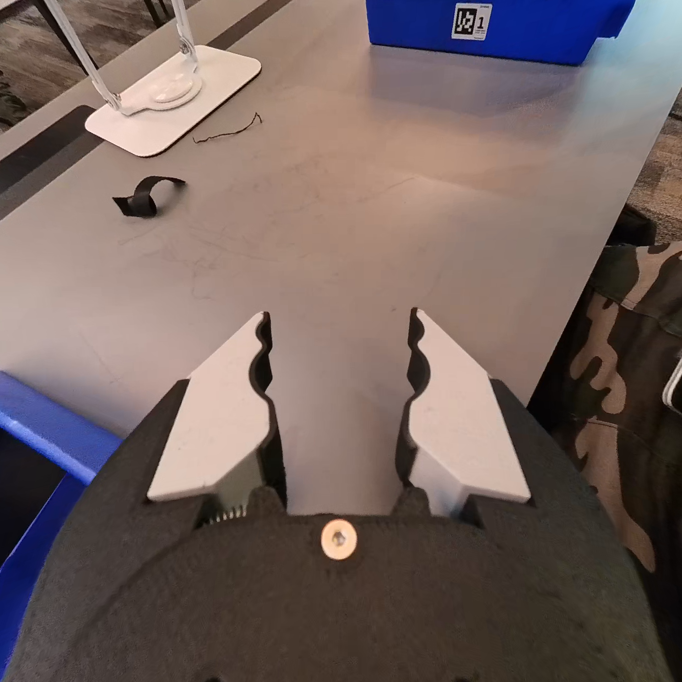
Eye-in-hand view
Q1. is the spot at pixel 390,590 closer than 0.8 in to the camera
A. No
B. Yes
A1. A. No

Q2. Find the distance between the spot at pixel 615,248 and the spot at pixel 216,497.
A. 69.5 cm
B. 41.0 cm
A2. B. 41.0 cm

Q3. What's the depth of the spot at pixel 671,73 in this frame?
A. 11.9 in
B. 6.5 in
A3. A. 11.9 in

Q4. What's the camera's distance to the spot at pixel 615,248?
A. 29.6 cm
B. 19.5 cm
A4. A. 29.6 cm

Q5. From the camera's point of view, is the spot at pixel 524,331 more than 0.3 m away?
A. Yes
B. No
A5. B. No

